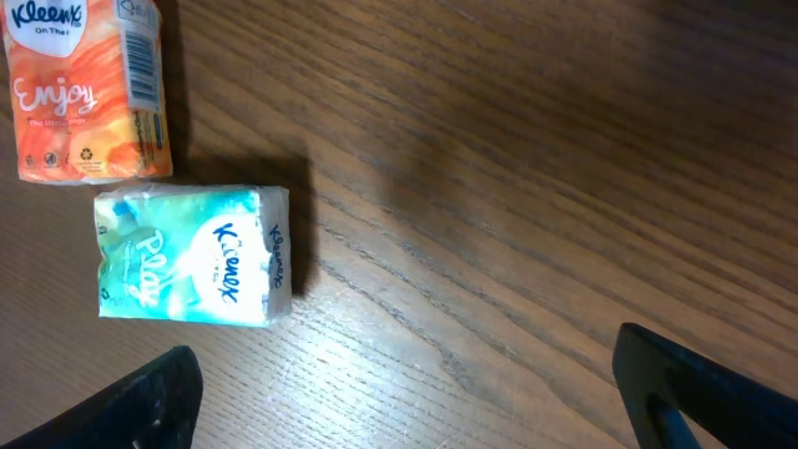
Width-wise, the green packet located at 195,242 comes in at 2 inches.
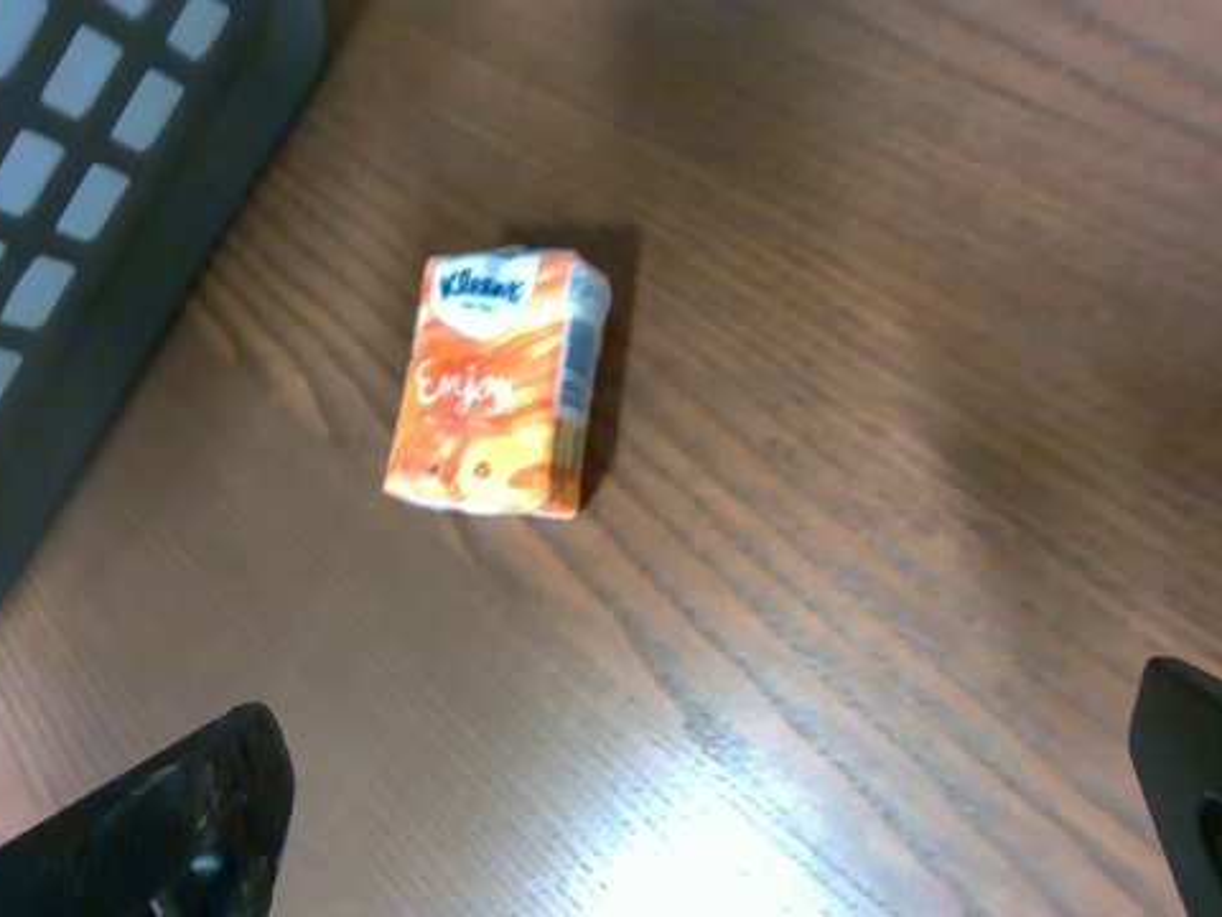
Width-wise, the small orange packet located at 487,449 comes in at 2 inches.
